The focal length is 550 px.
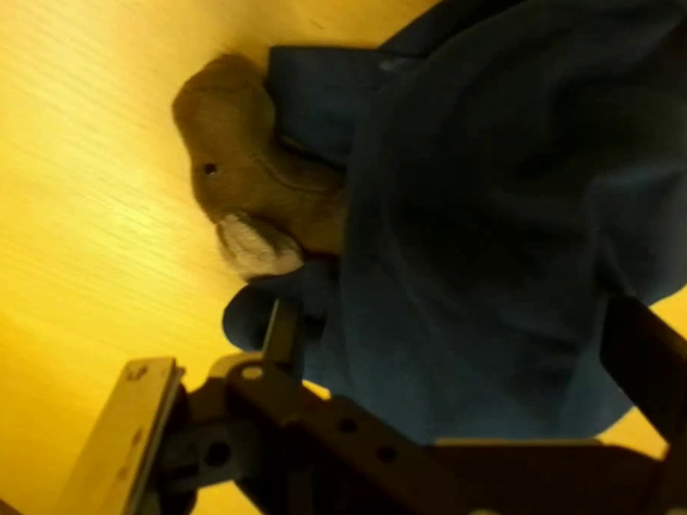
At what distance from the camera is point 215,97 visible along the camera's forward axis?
0.770ft

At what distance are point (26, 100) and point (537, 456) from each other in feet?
0.94

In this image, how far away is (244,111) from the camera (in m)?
0.24

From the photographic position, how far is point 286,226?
0.877 ft

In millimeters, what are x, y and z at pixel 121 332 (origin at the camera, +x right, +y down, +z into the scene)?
(-145, 49, 367)

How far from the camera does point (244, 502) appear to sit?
478mm

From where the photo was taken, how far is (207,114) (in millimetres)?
237

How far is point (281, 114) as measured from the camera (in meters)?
0.28

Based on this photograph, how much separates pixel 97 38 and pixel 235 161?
8.9 cm

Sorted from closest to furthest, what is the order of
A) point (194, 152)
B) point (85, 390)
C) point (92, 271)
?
point (194, 152), point (92, 271), point (85, 390)

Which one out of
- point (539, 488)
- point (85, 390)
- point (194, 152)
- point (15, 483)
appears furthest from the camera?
point (15, 483)

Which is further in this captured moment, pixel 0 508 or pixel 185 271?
pixel 0 508

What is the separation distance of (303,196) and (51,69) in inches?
5.30

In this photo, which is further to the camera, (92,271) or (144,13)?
(92,271)

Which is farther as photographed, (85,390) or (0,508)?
(0,508)

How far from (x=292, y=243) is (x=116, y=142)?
10.9 centimetres

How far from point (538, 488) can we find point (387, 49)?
0.22m

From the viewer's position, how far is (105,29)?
258 millimetres

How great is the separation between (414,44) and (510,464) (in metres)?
0.21

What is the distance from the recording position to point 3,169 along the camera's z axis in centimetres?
29.9

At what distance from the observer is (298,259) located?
10.65 inches

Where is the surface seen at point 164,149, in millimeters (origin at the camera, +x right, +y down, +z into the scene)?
(-94, -56, 292)

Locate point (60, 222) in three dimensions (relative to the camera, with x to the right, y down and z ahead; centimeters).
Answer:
(-15.9, -2.0, 31.8)
